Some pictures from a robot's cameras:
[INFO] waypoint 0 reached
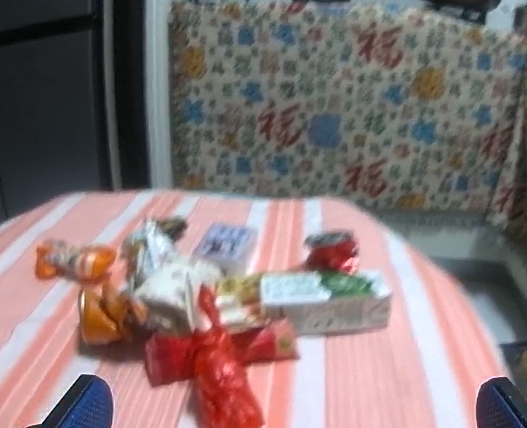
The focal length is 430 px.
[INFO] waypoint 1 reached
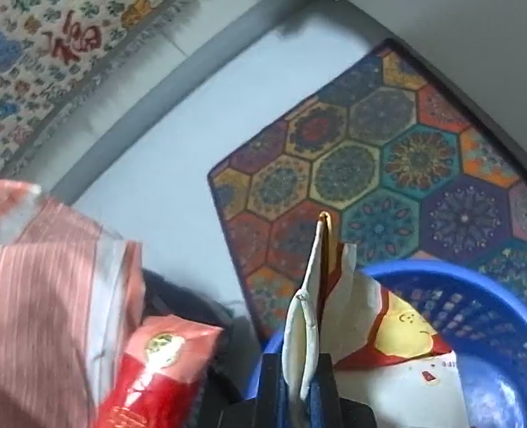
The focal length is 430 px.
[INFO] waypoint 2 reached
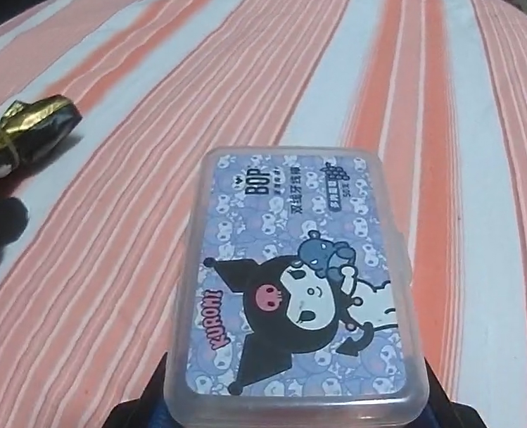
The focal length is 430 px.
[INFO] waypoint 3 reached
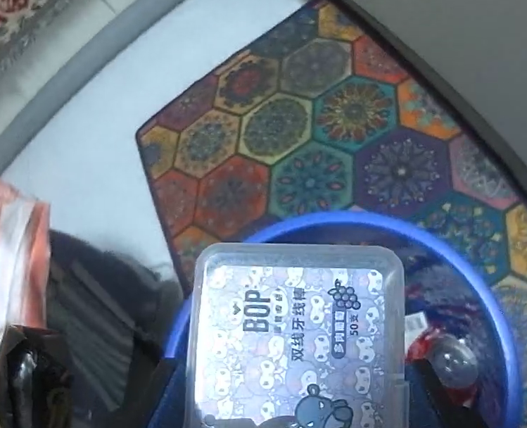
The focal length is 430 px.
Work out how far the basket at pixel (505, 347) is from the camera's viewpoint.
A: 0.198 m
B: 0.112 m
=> A
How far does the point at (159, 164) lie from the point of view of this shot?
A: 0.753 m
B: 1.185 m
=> A
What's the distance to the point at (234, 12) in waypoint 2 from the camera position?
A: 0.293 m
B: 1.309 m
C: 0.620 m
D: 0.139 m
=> A
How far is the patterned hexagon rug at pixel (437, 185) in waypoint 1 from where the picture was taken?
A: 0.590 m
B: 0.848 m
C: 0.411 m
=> A
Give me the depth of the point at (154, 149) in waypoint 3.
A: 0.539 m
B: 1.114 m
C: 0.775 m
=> C
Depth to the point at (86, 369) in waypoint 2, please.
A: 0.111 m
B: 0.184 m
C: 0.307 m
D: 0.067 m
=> A
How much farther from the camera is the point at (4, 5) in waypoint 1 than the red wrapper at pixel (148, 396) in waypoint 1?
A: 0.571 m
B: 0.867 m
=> A
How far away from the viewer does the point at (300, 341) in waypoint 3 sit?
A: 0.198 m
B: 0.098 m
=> B
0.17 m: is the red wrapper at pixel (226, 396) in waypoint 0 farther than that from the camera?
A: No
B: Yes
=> B
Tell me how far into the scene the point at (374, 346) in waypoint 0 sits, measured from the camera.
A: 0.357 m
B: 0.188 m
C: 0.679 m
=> A
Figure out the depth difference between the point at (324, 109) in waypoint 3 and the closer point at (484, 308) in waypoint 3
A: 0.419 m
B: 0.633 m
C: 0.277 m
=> A
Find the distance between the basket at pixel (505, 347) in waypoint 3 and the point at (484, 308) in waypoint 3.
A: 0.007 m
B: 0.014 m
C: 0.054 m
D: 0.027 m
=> D
